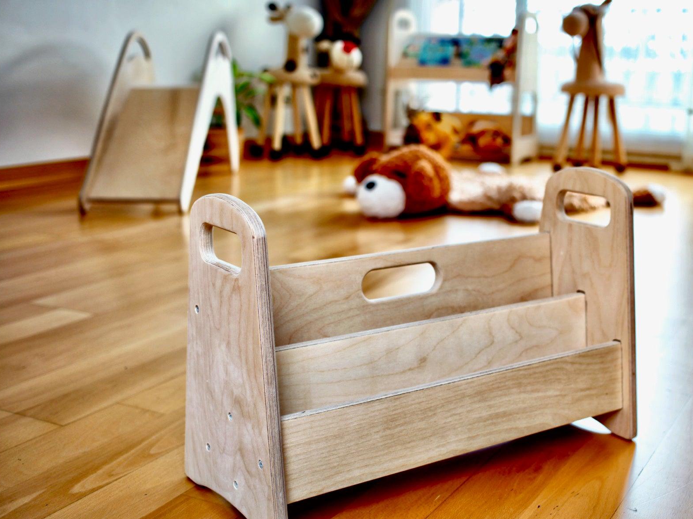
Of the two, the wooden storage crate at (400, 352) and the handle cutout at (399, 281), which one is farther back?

handle cutout

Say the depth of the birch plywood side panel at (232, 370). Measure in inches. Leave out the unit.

45.6

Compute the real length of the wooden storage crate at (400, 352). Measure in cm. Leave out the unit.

48.1

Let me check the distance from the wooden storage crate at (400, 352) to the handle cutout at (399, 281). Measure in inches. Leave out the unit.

17.9

